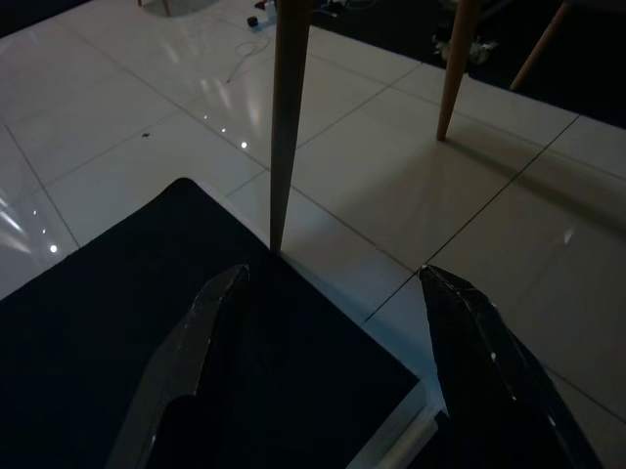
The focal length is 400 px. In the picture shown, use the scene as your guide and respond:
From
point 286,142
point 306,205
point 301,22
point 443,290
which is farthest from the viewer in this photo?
point 306,205

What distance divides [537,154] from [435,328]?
3.851ft

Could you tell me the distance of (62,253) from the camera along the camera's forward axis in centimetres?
110.1

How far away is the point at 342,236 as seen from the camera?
1009 mm

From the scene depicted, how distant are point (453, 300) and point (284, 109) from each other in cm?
51.2

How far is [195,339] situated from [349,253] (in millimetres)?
906

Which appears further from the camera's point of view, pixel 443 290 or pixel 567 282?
pixel 567 282

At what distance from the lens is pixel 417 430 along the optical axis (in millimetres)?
714

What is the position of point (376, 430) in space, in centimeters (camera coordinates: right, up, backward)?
(10.9, -36.0, -72.3)

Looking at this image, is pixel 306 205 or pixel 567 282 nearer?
pixel 567 282

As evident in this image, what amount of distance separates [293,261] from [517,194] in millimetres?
593

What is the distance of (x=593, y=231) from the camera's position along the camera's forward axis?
913 millimetres

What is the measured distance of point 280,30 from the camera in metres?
0.492

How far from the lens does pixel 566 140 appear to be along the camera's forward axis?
1114 millimetres

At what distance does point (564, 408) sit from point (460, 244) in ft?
3.046

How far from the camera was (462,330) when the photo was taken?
8.6 cm

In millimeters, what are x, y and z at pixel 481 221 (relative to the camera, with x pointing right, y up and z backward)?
(407, 29, -980)

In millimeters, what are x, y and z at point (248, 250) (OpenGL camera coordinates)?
(-172, -45, -1022)

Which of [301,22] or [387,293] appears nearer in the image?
[301,22]

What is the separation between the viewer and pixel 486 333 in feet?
0.257

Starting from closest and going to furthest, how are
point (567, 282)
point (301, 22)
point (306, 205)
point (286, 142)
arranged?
point (301, 22) < point (286, 142) < point (567, 282) < point (306, 205)

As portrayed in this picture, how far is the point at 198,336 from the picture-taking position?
0.252 ft

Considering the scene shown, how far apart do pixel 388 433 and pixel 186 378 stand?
74.6 centimetres
